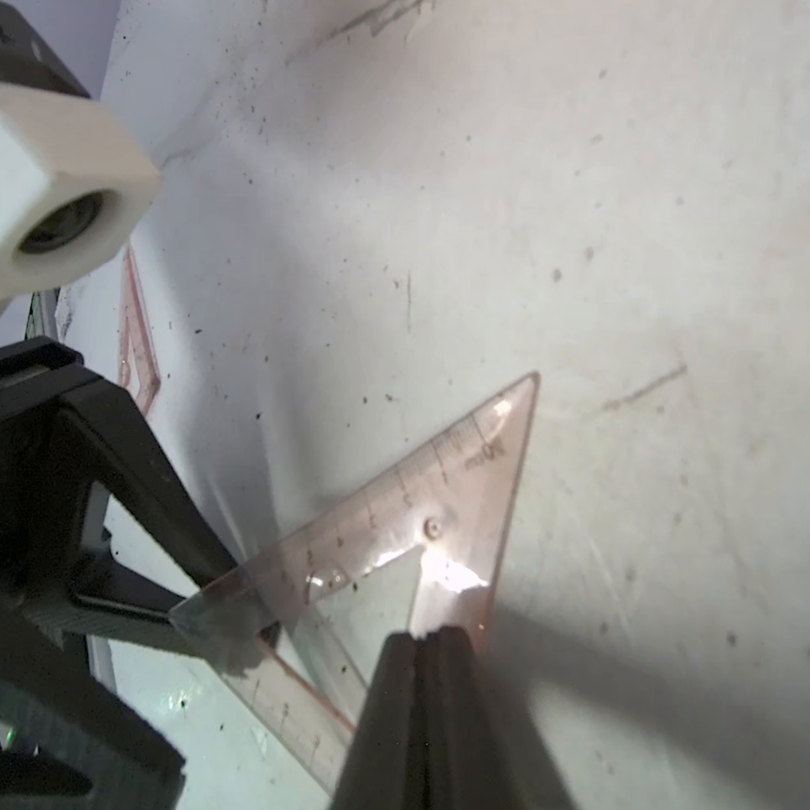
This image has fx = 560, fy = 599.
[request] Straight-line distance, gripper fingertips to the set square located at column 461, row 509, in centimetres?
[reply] 2.4 centimetres
